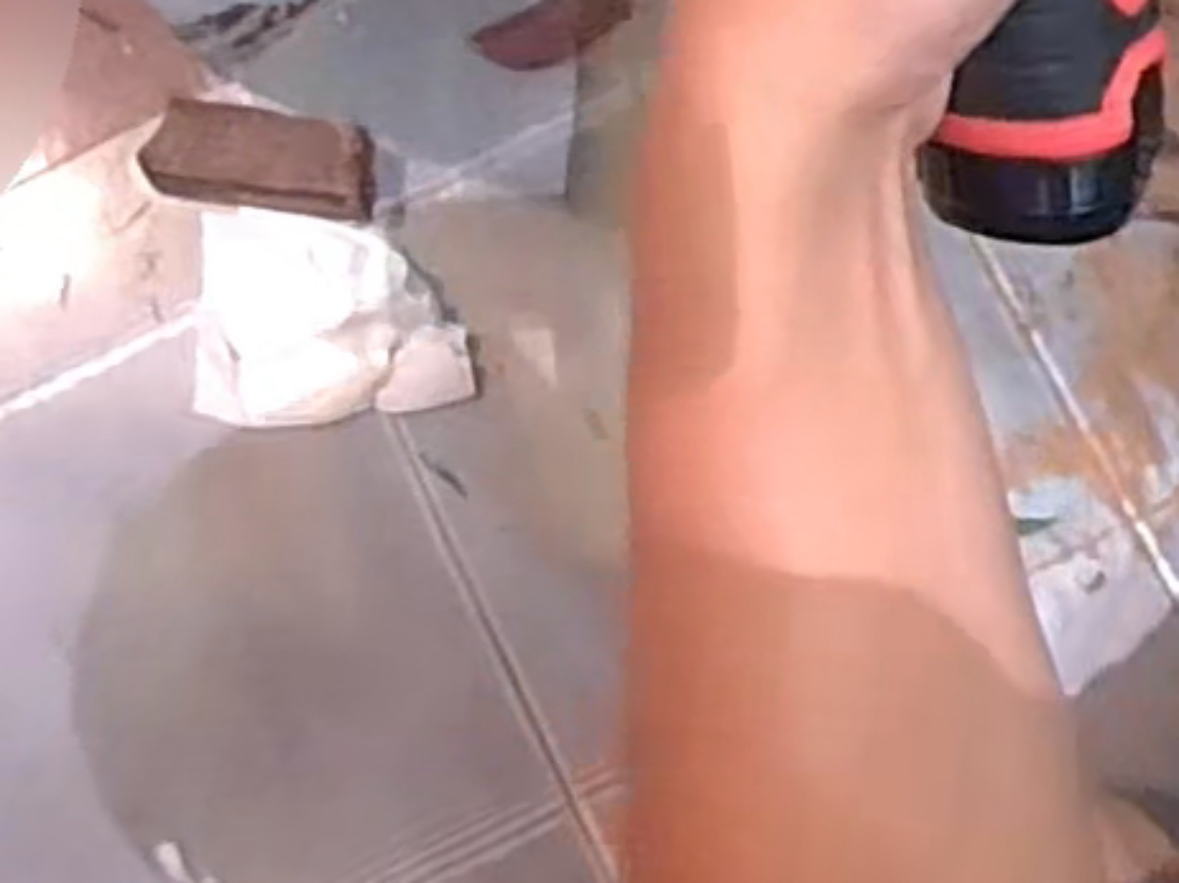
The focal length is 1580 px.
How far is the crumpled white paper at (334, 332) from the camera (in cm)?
78.3
